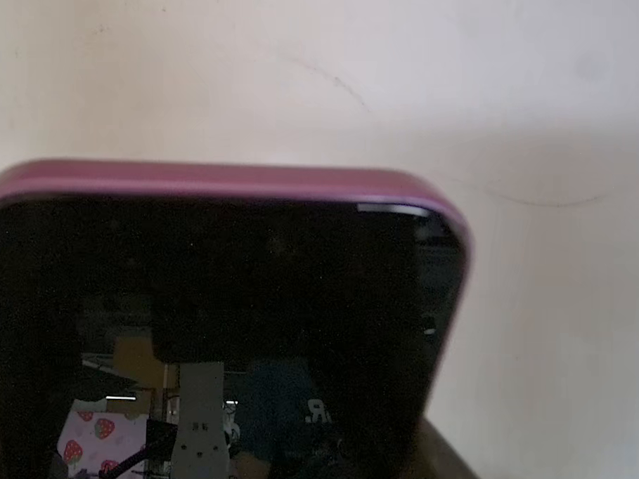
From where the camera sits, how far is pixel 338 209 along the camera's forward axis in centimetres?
6.7

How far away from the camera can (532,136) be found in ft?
0.681

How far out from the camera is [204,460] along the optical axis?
8.6cm

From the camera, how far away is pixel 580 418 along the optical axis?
22.4 cm

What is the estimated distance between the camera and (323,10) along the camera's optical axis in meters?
0.178

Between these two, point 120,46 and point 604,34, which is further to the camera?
point 604,34

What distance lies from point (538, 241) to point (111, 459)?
0.180m

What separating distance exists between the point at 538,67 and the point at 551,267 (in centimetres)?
7.4

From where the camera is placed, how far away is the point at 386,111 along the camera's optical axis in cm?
18.9

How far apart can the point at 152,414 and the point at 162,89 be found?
0.118 meters

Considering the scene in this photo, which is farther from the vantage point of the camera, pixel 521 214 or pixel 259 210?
pixel 521 214

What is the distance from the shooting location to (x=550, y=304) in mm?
216

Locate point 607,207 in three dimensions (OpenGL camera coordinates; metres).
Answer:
(0.110, 0.014, -0.220)

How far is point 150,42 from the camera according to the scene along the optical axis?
0.523 feet

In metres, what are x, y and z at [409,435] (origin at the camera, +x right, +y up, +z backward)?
(0.013, -0.030, -0.090)

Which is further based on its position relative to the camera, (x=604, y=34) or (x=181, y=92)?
(x=604, y=34)

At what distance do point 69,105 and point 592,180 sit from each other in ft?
0.678

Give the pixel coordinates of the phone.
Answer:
[213, 315]
